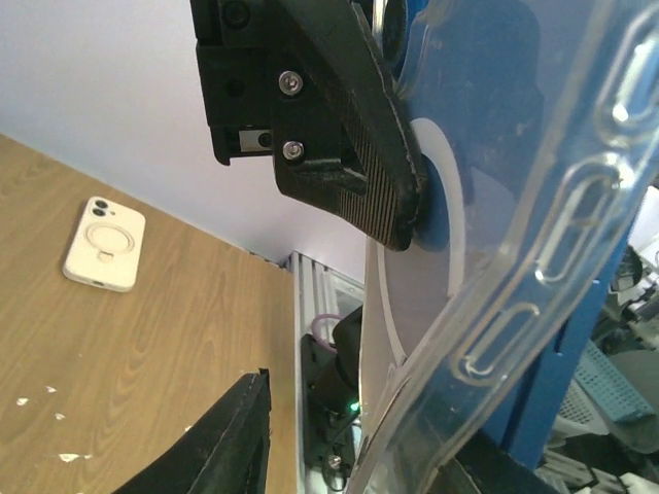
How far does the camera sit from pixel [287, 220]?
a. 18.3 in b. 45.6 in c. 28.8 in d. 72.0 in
c.
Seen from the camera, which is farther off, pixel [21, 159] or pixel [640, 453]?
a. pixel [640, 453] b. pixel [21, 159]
a.
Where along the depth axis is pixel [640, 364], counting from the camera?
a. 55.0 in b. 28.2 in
a.
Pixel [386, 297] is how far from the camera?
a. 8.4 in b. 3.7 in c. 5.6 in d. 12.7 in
b.
